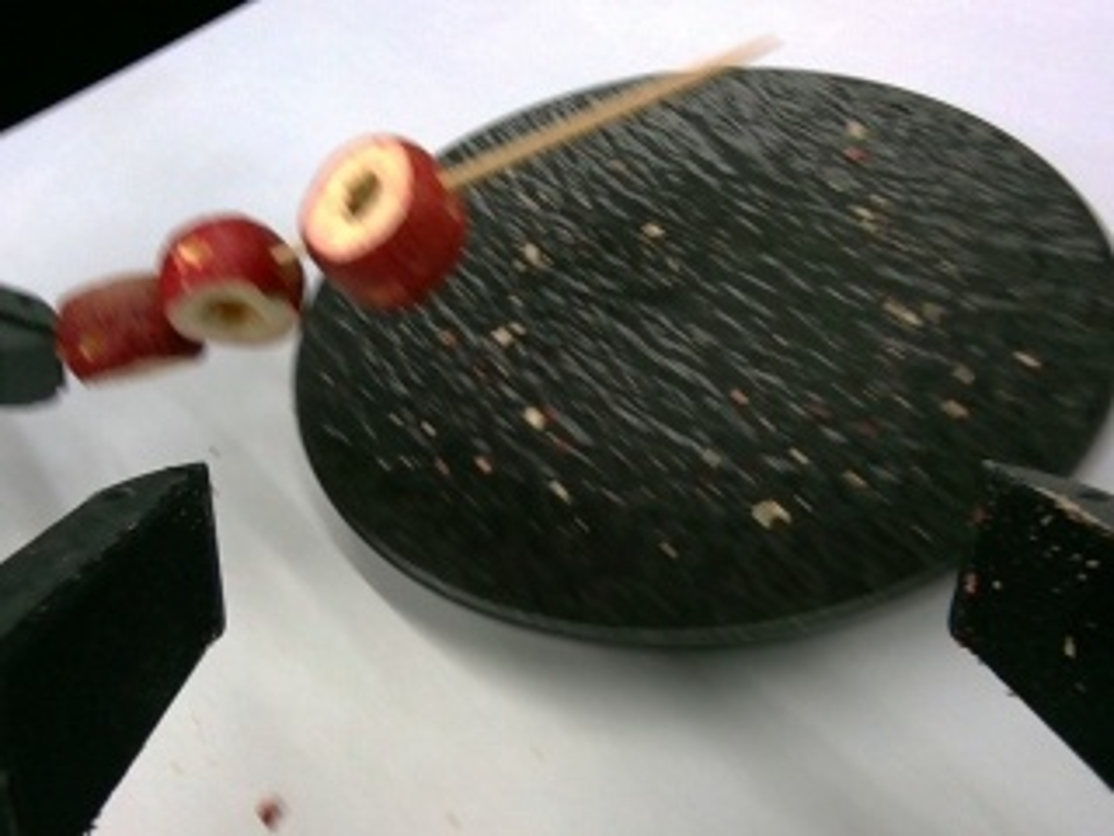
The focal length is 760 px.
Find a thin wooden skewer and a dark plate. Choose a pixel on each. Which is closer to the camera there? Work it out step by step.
Thin wooden skewer: at (642, 99), depth ≈ 26.3 cm
Dark plate: at (778, 308), depth ≈ 20.4 cm
Depths: 20.4 < 26.3
Answer: dark plate
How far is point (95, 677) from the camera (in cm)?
6.7
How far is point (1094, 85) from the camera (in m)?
0.248
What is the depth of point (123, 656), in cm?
7.1
